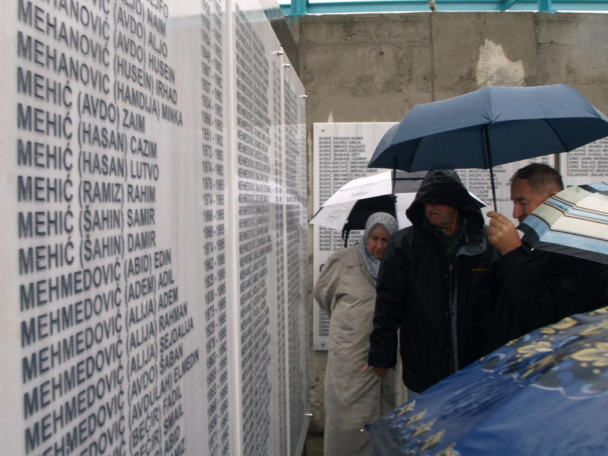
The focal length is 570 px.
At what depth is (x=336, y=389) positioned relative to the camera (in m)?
3.58

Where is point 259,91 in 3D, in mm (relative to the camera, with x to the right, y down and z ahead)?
(-186, -577, 2416)

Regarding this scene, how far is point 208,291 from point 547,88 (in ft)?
5.52

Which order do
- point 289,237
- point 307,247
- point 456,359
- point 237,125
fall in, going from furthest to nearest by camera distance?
1. point 307,247
2. point 289,237
3. point 456,359
4. point 237,125

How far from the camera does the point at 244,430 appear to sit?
6.37 feet

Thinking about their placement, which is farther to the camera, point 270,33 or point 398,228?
point 398,228

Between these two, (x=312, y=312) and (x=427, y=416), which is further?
(x=312, y=312)

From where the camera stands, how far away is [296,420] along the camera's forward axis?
3.63m

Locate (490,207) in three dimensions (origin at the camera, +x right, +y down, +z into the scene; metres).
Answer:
(1.54, -0.17, 4.76)

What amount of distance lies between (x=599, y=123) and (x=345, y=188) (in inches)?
64.4

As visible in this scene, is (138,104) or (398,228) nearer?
(138,104)

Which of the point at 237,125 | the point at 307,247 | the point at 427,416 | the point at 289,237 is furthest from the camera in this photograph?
the point at 307,247

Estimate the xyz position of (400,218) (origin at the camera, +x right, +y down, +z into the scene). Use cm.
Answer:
(65, -6, 392)

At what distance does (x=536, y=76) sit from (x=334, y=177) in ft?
6.19

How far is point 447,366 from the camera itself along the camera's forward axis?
2789mm

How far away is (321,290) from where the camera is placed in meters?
3.77

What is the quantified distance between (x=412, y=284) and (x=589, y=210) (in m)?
1.39

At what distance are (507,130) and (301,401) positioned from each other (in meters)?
2.30

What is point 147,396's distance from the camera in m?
1.12

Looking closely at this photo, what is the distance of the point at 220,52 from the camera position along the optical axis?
1.75 meters

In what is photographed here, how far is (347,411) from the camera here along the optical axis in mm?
3531

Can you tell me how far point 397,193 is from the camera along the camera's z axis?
13.4 ft

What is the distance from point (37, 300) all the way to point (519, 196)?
89.5 inches
